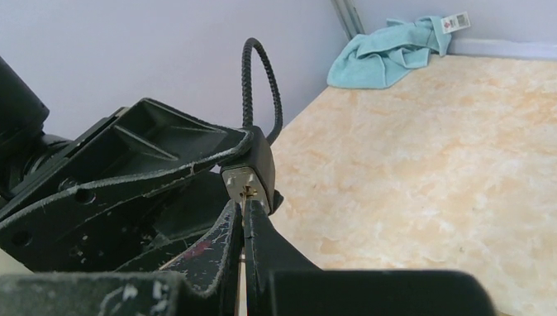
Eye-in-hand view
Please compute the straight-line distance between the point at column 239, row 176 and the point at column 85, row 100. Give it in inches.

A straight line from the point at column 239, row 176 to the point at column 85, row 100 would be 23.3 inches long.

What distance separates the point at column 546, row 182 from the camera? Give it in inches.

In this image, the depth of the point at column 546, row 182 is roughly 18.1 inches.

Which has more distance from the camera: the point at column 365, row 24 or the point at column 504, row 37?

Comparing the point at column 504, row 37 with the point at column 365, row 24, the object at greater depth is the point at column 365, row 24.

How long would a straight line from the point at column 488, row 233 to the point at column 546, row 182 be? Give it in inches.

The point at column 488, row 233 and the point at column 546, row 182 are 3.9 inches apart.

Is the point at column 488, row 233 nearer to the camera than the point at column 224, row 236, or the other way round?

Between the point at column 224, row 236 and the point at column 488, row 233, the one that comes first in depth is the point at column 224, row 236.

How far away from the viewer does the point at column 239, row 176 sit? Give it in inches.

The image puts the point at column 239, row 176 at a depth of 6.2 inches.

